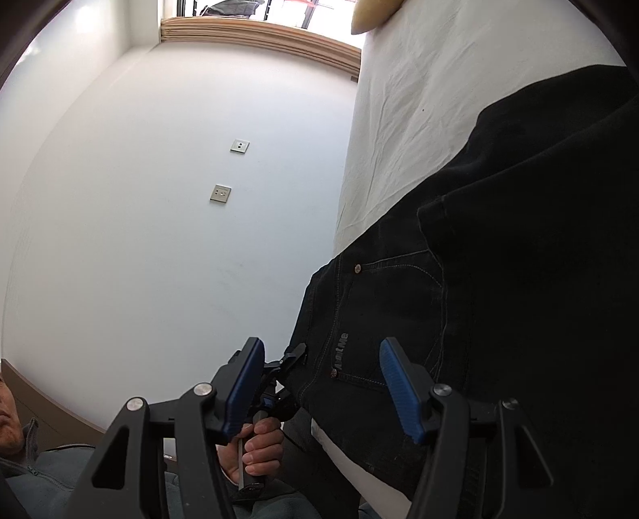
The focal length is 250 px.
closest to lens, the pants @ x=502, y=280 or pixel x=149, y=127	pants @ x=502, y=280
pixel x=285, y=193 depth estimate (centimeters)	130.7
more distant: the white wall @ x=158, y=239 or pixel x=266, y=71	pixel x=266, y=71
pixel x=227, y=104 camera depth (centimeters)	137.4
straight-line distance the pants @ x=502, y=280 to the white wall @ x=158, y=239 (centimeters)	128.1
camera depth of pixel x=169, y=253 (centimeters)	102.9
